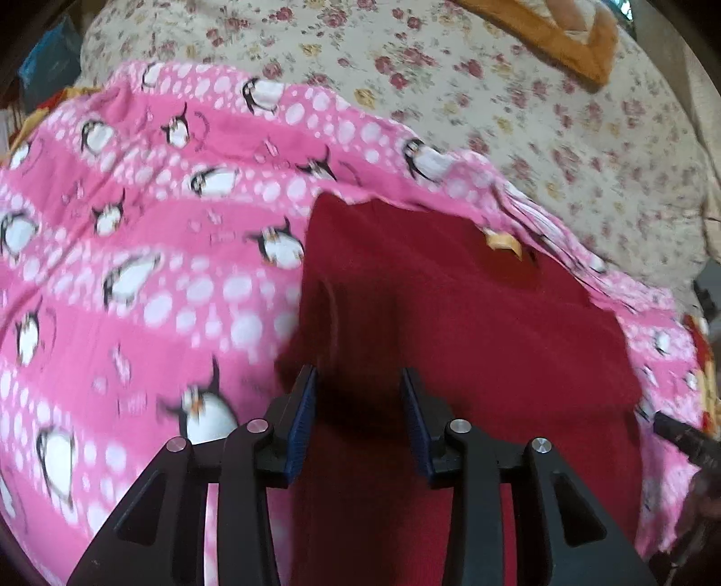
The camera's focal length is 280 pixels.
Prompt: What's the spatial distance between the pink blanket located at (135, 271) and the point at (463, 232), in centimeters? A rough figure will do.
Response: about 29 centimeters

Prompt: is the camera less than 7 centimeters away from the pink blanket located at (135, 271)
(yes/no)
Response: no

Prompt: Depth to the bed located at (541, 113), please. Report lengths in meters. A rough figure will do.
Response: about 0.25 meters

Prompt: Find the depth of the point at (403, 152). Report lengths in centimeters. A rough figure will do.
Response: about 24 centimeters

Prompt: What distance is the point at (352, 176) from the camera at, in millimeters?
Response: about 266 millimeters

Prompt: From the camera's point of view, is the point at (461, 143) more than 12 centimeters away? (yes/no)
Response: yes

